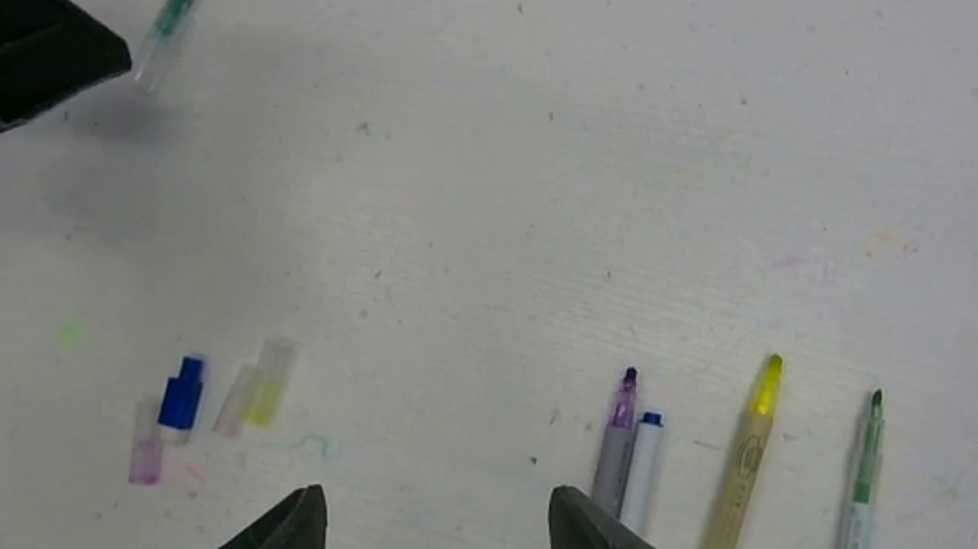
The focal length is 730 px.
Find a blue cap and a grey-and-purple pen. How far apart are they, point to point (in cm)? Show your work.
Blue cap: at (182, 392), depth ≈ 33.1 cm
Grey-and-purple pen: at (618, 433), depth ≈ 30.4 cm
Gap in the image plane ≈ 19.3 cm
Depth gap = 33.1 - 30.4 = 2.7 cm
Straight-line distance = √(gap in the image plane² + depth gap²) = √(19.3² + 2.7²) = 19.5 cm
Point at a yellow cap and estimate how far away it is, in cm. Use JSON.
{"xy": [770, 383], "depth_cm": 29.0}
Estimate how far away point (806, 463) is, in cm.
29.1
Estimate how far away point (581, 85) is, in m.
0.320
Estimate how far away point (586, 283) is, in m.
0.313
